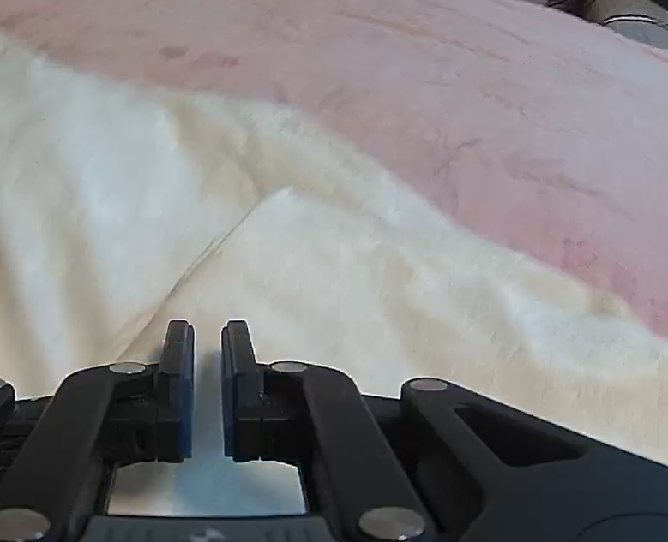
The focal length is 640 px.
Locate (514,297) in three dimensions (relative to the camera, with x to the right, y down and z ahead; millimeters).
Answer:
(64, 10, 222)

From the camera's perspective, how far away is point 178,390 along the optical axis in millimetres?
99

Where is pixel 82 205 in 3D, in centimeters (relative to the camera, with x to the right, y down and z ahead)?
(-8.8, -2.2, 21.3)

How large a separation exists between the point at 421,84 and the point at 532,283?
0.698 feet

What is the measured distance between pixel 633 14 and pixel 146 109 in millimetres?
996

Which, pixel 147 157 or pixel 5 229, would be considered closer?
pixel 5 229

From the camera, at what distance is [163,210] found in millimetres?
227

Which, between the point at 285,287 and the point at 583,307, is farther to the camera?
the point at 583,307

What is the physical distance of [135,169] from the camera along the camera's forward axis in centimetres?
23.8

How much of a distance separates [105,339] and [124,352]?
0.037 feet

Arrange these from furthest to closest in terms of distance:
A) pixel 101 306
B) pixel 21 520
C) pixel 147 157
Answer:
pixel 147 157
pixel 101 306
pixel 21 520

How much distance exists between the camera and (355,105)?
14.24 inches

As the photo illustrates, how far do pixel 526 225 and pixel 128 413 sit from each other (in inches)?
9.76

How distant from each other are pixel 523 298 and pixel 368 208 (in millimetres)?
73

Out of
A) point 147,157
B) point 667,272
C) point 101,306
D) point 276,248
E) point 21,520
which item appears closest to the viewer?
point 21,520

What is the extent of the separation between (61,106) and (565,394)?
22.2 centimetres

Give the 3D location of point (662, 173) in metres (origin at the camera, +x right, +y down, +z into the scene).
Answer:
(0.222, -0.057, 0.385)

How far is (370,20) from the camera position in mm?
488

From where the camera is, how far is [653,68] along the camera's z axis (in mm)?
566

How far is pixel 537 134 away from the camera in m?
0.383

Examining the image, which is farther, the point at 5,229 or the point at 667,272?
the point at 667,272

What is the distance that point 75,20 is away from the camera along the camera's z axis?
0.388 metres

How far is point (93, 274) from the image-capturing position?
19.4cm
